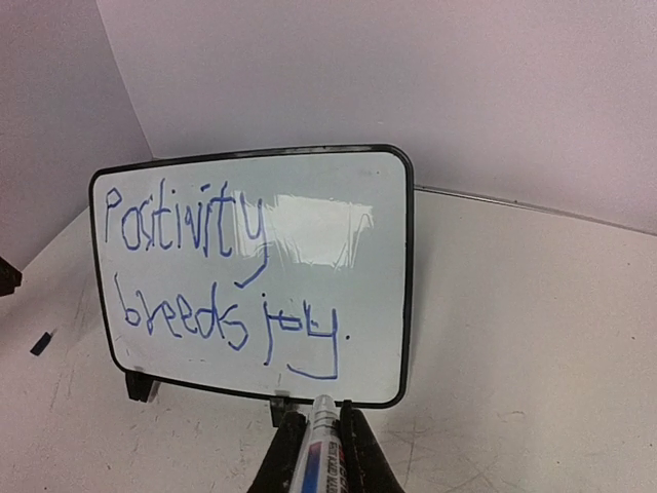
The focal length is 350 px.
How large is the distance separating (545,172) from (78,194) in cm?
92.3

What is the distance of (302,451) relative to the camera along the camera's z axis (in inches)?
2.92

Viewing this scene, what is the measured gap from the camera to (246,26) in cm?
49.0

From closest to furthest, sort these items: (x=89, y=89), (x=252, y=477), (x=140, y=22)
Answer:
(x=252, y=477)
(x=140, y=22)
(x=89, y=89)

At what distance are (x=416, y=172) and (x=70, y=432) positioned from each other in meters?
0.61

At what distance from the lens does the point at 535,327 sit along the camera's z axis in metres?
0.32

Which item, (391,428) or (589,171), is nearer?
(391,428)

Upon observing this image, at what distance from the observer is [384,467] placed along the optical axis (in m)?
0.07

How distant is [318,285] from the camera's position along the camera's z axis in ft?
0.89

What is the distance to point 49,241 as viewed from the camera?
24.88 inches

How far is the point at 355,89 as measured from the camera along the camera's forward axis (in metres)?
0.50

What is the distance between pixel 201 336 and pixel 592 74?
20.95 inches

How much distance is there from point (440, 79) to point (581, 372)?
398 millimetres

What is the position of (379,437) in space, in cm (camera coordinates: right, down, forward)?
(5.0, 16.2, 27.6)

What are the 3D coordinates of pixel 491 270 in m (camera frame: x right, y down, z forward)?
(0.203, 0.025, 0.391)

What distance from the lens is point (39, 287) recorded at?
50.7 centimetres

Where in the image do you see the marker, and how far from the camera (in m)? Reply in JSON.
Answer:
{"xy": [319, 456], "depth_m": 0.071}

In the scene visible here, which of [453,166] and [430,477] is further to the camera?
[453,166]
